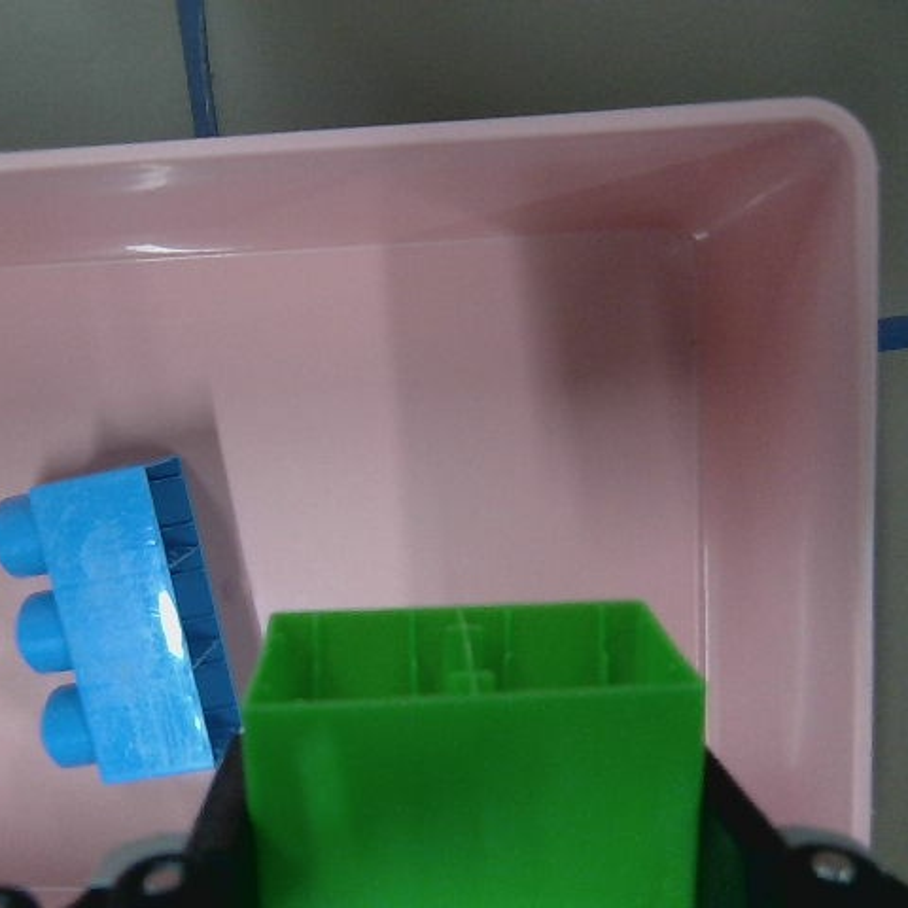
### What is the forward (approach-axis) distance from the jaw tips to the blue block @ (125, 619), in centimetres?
9.9 cm

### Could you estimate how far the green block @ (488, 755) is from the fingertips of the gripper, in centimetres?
4.7 cm

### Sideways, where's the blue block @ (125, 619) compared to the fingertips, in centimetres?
9.2 cm to the left

